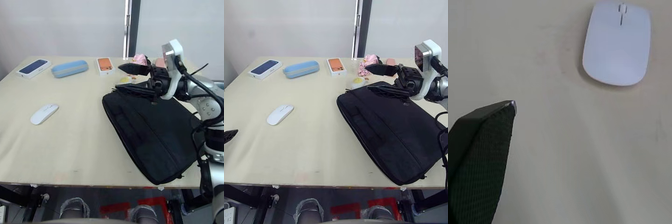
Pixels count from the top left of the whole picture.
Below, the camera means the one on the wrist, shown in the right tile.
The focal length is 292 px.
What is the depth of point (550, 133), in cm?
20.3
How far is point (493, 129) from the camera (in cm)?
8.1
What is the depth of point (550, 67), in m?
0.245
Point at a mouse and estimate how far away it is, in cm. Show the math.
Position in the image: (617, 42)
Opposite edges: (586, 38), (649, 49)
Apparent size = sqrt((649 - 586)**2 + (49 - 38)**2) = 64 px
Physical size ~ 5.6 cm
Depth = focal length * physical size / apparent size = 292 * 5.6 / 64 = 25.5 cm
